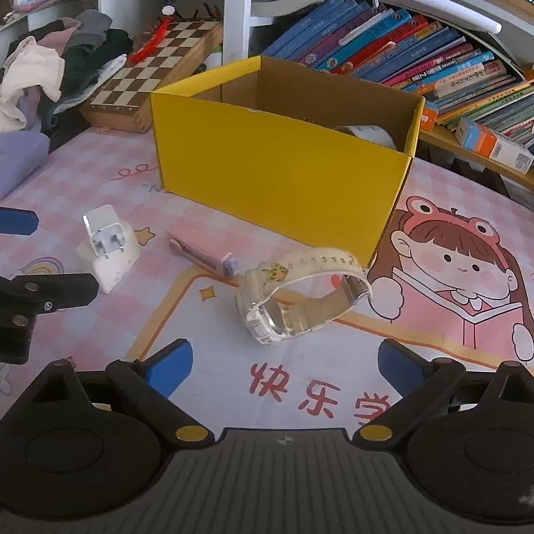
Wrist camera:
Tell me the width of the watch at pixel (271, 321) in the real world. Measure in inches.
Around 3.3 in.
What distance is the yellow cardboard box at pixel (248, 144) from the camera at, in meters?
Around 0.240 m.
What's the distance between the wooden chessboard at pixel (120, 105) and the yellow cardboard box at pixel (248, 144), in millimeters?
Around 310 mm.
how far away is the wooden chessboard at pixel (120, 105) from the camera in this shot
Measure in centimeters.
Around 39.1 cm.
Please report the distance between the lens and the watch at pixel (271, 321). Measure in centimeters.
Around 19.9 cm.
